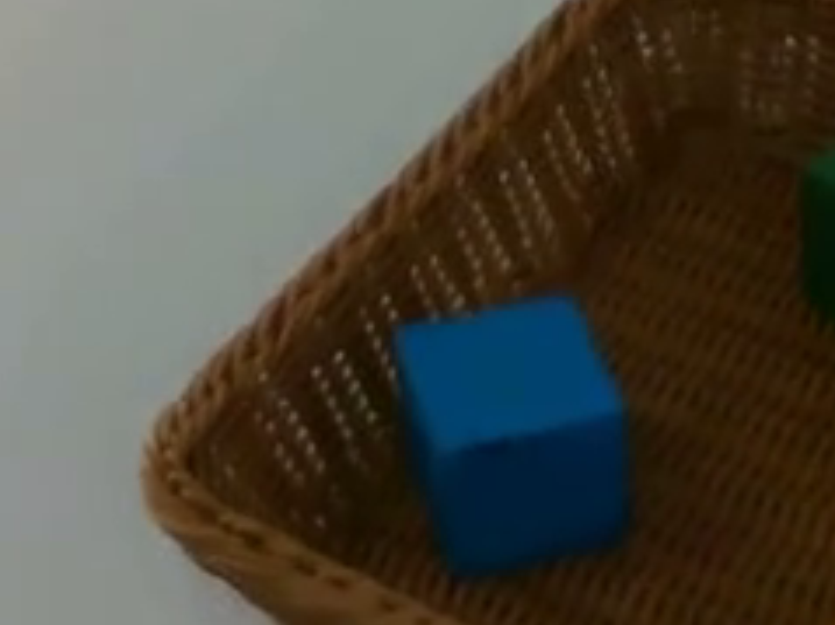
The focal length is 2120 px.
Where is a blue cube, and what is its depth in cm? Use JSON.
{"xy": [511, 399], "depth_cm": 54.5}
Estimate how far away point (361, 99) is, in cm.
73.7
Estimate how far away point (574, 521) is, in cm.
56.8
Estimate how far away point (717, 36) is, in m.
0.68
